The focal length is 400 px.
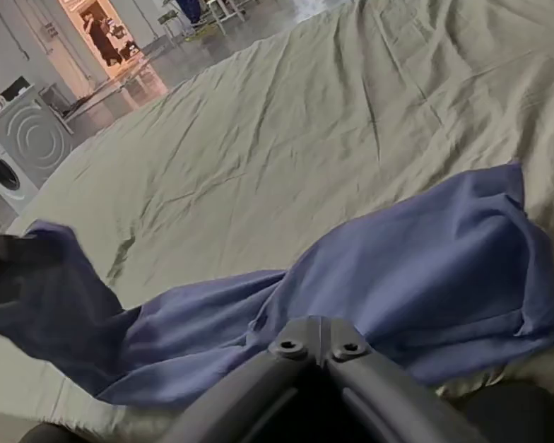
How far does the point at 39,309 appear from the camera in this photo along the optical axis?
353mm

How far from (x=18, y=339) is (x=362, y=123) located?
479mm

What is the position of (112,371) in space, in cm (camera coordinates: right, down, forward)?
(-17.3, 16.0, 38.7)

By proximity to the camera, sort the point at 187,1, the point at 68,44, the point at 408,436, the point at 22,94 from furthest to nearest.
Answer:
the point at 68,44
the point at 187,1
the point at 22,94
the point at 408,436

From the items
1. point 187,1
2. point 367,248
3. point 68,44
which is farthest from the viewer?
point 68,44

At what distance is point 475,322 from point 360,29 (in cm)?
73.6

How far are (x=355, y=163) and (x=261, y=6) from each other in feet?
16.728

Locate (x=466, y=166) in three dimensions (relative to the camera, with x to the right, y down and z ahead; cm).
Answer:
(18.5, -5.0, 36.2)

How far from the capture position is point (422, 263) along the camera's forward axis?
0.244 metres

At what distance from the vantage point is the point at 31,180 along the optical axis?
259.4 centimetres

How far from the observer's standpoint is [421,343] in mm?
246

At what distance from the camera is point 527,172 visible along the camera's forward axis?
0.309 meters

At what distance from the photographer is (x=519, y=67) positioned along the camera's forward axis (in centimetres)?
40.9

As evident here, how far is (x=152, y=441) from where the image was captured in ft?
1.129

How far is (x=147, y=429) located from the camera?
1.133 feet

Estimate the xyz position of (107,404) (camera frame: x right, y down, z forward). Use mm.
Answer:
(-184, 201, 388)

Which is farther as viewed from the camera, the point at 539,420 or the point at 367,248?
the point at 367,248

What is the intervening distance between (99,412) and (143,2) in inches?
294.98

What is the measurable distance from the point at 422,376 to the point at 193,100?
0.961 m

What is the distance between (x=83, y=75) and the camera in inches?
282.67

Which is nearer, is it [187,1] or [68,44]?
[187,1]

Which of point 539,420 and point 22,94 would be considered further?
point 22,94

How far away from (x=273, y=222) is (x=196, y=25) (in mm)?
6246
